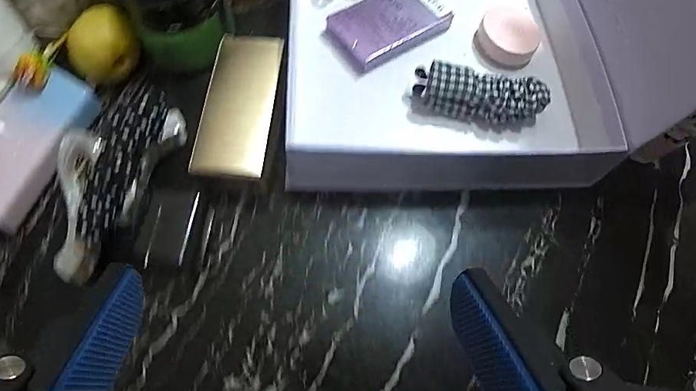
Drawing a vertical divider line midway between the checkered scrunchie and the yellow fruit at x=102, y=42, which side of it is the yellow fruit at x=102, y=42 on, right or left?
left
From the camera's view, the checkered scrunchie is on which side of the yellow fruit at x=102, y=42: right or left?
right
Is the gold flat case at x=238, y=106 most distant from the right or left edge of the photo?
right
